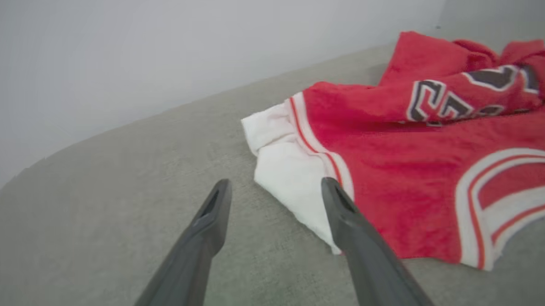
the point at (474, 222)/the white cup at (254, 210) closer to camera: No white cup in view.
distance camera to the pale wall at (169, 47): 16 inches.
